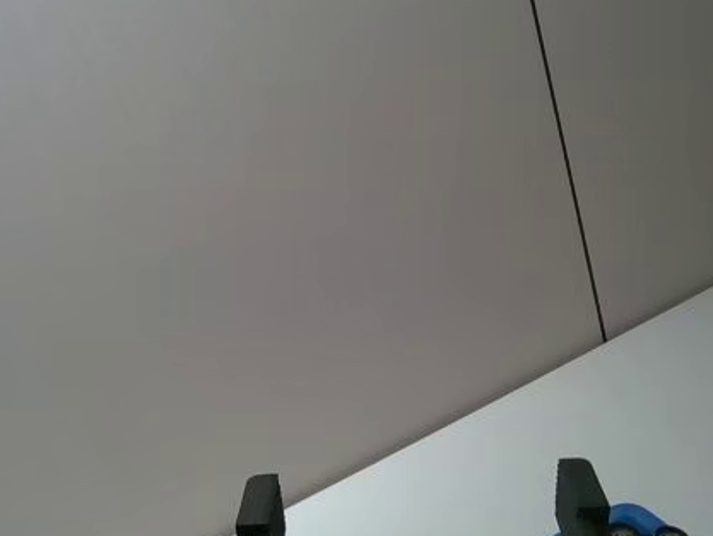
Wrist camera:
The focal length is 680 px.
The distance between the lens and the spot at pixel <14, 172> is 48 cm.
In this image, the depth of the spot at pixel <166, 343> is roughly 53 cm.
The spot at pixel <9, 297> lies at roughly 49 cm from the camera.
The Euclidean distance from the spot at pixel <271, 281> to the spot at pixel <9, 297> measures 19 cm.
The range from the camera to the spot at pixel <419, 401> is 62 cm.
